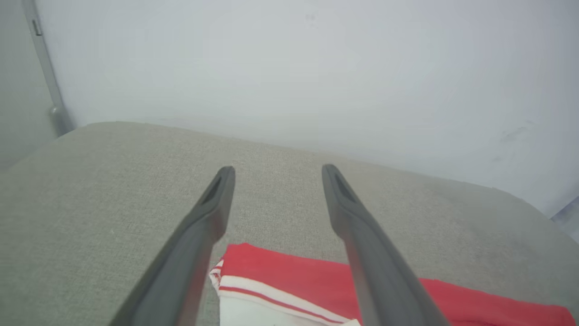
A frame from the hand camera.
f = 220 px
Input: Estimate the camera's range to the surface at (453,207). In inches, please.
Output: 16.6in
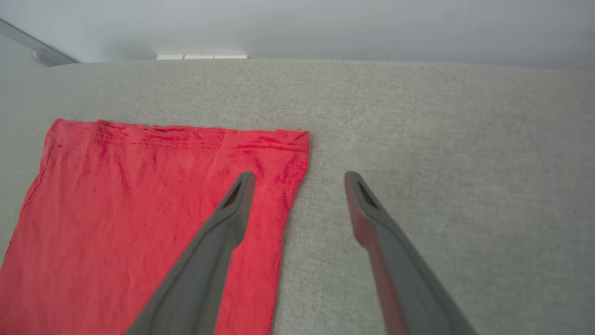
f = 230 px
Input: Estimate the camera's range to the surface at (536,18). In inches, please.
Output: 10.4in
